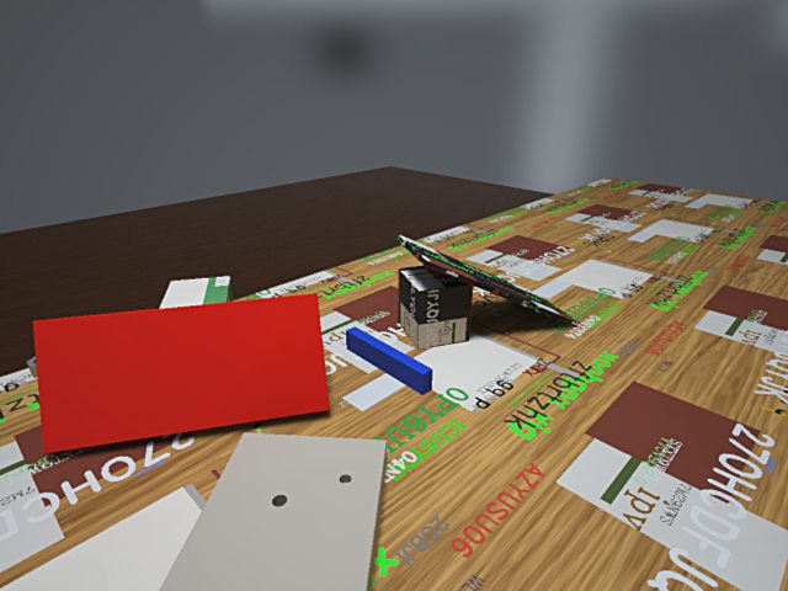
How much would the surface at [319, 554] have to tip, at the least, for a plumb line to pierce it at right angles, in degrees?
About 0°
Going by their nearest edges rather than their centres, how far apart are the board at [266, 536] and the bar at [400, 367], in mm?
About 73 millimetres
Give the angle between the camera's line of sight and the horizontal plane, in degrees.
About 24°
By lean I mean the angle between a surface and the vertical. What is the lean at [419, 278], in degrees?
About 89°
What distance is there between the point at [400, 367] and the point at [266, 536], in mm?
About 166 millimetres
